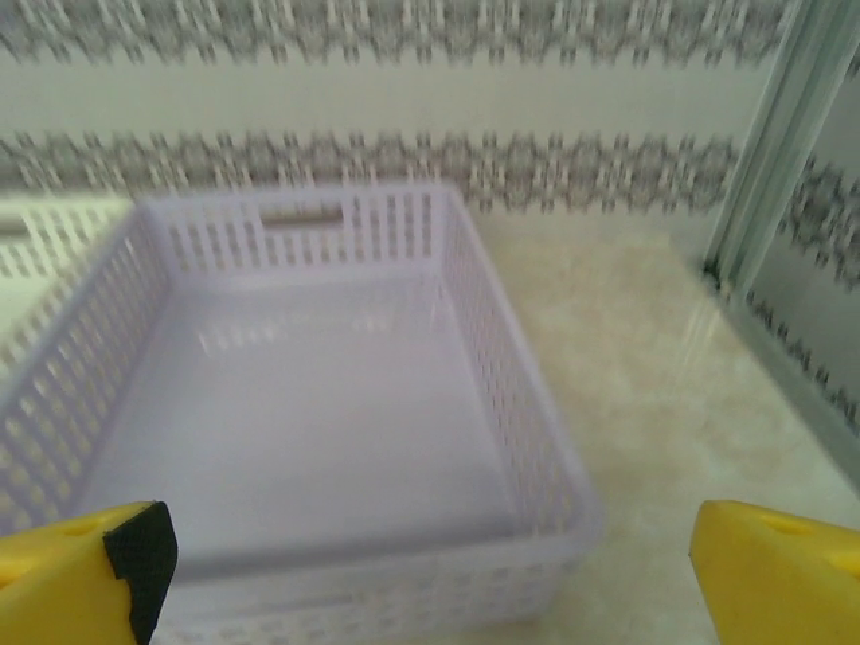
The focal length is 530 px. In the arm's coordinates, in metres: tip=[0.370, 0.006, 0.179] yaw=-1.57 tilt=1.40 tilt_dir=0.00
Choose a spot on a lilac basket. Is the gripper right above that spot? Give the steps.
Lilac basket: pixel (500, 352)
Where the gripper would land: below the picture
Offset right in the picture ≈ 0.040 m
Offset up in the picture ≈ 0.181 m
Picture right, in the arm's axes = (cos(yaw), sin(yaw)) = (cos(-1.57), sin(-1.57)) = (0.001, -1.000)
Picture up, in the arm's axes = (-sin(yaw), cos(yaw)) = (1.000, 0.001)
Move = offset right × picture right + offset up × picture up = 0.040 × (0.001, -1.000) + 0.181 × (1.000, 0.001) = (0.181, -0.040) m
Target = tip + move = (0.370, 0.006) + (0.181, -0.040) = (0.551, -0.034) m
Length of the move = √(0.181² + (-0.040)²) = 0.185 m
Lined up (within 0.02 m)? 0.185 ≥ 0.02, so no
